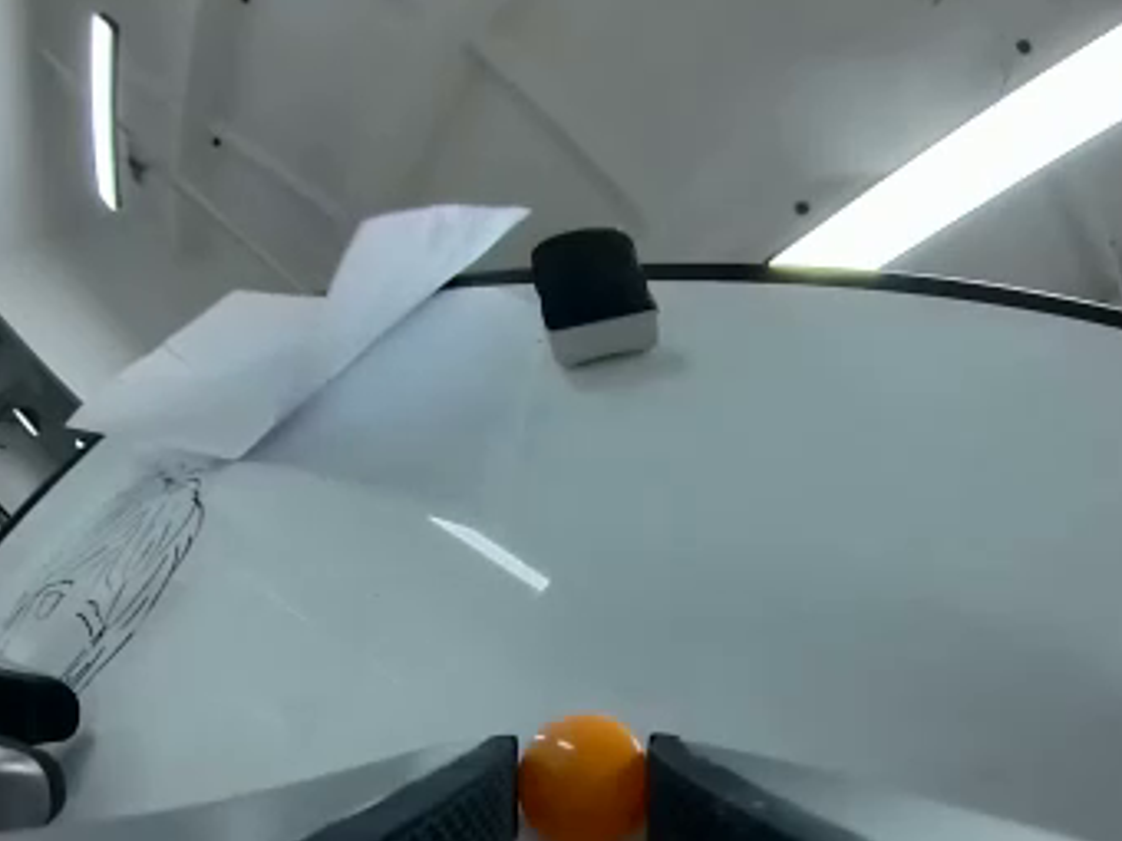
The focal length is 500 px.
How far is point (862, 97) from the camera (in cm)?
141.1
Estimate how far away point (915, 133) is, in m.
1.42
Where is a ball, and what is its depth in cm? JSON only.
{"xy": [589, 786], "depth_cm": 10.4}
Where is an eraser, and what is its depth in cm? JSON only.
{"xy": [595, 288], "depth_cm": 22.8}
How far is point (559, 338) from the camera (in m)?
0.23
